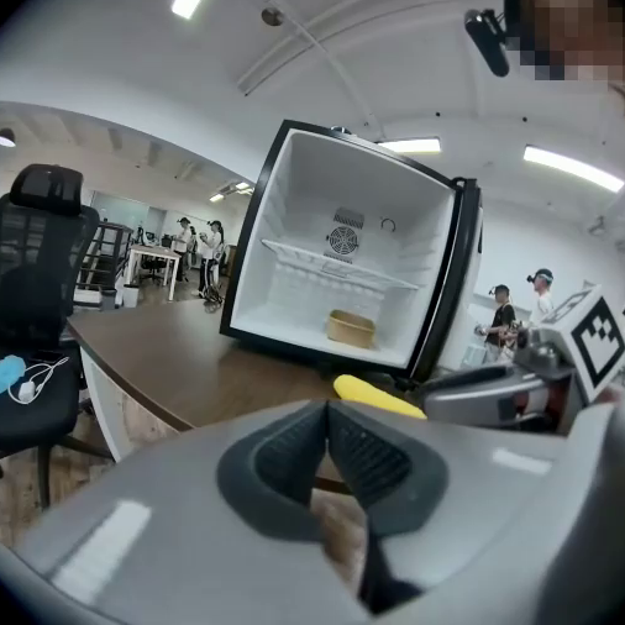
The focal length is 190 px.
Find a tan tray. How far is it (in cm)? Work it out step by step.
Position in the image: (351, 329)
Edge pixels: (327, 322), (374, 335)
Apparent size = √((374 - 327)² + (335 - 322)²) = 49 px
True size ≈ 10.7 cm
Depth = focal length · true size / apparent size = 190 · 10.7 / 49 = 41.5 cm
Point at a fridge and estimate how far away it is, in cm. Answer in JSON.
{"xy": [351, 226], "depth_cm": 53.7}
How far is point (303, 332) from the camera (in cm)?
41.5
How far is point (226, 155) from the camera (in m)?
2.146
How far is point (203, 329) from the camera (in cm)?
39.6
